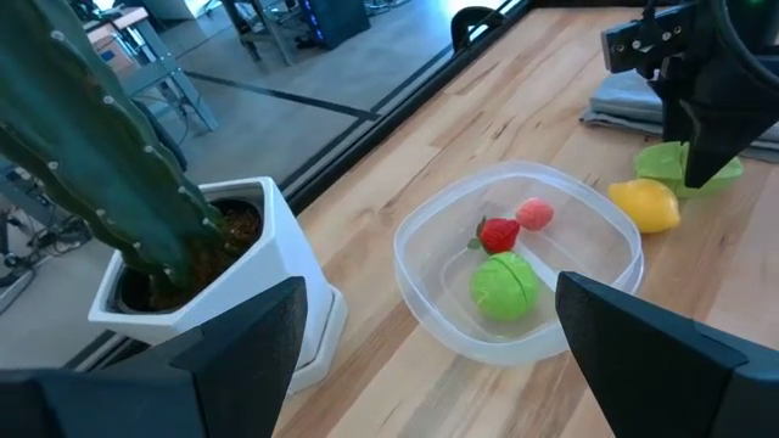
Q1. Before grasping the small red strawberry, should you move the gripper right?
A1. Yep.

Q2. Should the TCP slide left or right to align with the lemon? Tell me briefly.
A2. Pretty sure it's right.

Q3. Is the green ball on the left or right of the gripper as seen in the photo? Tell me briefly.
A3. right

Q4. State whether the pink toy appears left or right of the gripper. Tell me briefly.
A4. right

Q5. If we only count the gripper's forward direction, how far is the green ball from the fingertips? Round it. Tell me briefly.
A5. The green ball is 0.16m ahead.

